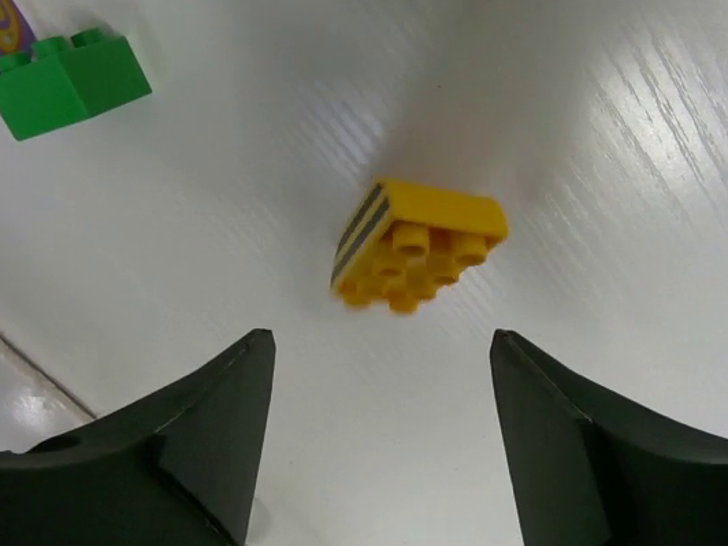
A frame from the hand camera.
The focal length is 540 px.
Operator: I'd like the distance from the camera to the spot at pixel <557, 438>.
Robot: ~3.6 inches
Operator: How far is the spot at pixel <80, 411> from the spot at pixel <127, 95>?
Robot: ~7.5 inches
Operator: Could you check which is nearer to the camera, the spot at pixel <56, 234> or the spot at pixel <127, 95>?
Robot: the spot at pixel <127, 95>
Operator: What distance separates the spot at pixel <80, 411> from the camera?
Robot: ~11.6 inches
